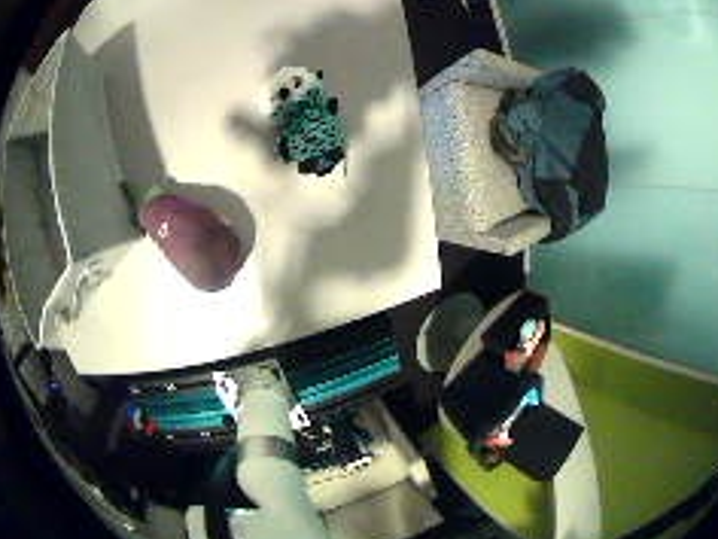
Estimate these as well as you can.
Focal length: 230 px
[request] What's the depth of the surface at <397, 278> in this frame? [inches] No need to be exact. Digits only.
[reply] 16
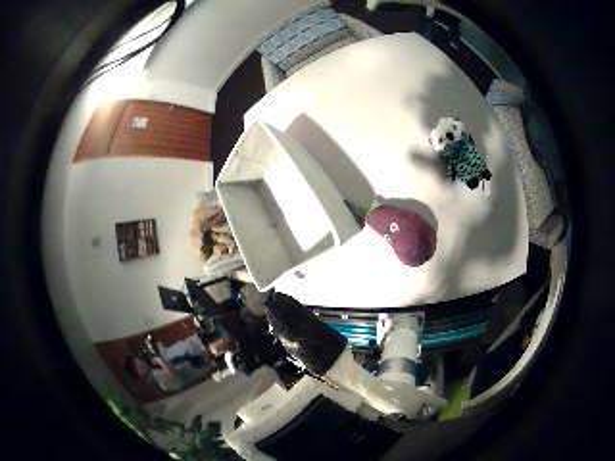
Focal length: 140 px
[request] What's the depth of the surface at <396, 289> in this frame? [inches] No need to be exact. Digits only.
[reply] 11
